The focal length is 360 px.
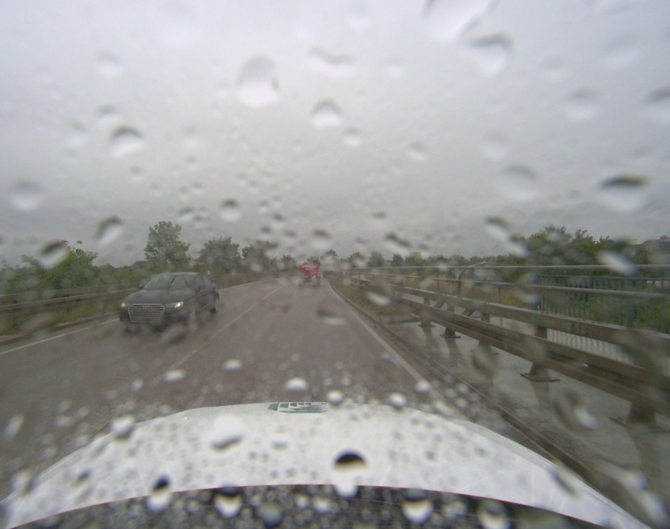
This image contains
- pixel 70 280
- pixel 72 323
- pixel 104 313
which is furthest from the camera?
pixel 70 280

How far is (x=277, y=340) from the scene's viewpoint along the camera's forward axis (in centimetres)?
759

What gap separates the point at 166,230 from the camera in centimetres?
2694

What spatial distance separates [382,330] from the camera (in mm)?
8956

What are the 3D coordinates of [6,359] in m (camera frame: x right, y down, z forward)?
(-5.67, 1.62, 5.53)

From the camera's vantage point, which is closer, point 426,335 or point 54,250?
point 426,335

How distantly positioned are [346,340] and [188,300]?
14.5ft

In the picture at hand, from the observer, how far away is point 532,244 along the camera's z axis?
158ft

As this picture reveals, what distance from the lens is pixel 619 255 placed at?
36524mm

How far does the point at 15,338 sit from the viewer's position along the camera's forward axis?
274 inches

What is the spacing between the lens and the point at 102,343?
7230 millimetres

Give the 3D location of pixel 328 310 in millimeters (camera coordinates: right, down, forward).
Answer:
(-343, 1680, 13435)

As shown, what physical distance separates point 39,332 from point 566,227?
54279 millimetres

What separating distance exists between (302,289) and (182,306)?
59.3ft

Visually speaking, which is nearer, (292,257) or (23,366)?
(23,366)

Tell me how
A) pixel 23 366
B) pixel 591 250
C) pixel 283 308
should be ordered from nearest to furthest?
pixel 23 366 < pixel 283 308 < pixel 591 250

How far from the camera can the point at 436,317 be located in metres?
7.41

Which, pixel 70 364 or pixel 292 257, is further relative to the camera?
pixel 292 257

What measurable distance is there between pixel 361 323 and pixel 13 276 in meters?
15.7

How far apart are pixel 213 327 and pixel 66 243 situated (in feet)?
38.5

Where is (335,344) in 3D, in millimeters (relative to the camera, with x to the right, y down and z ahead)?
(-54, 1595, 7293)

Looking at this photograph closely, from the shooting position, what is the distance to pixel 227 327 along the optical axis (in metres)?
9.16

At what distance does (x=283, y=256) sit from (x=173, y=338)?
68.4 meters
